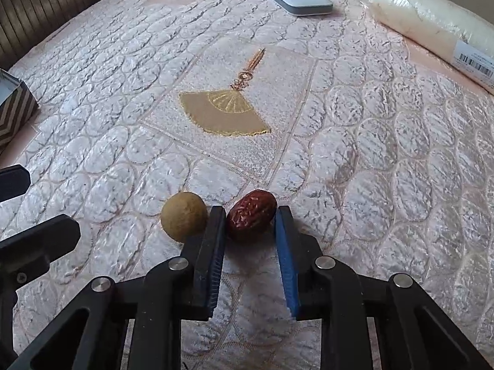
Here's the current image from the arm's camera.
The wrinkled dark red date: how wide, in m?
0.019 meters.
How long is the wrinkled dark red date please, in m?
0.028 meters.
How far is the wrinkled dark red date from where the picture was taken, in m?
0.114 meters.
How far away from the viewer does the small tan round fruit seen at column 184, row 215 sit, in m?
0.113 meters.
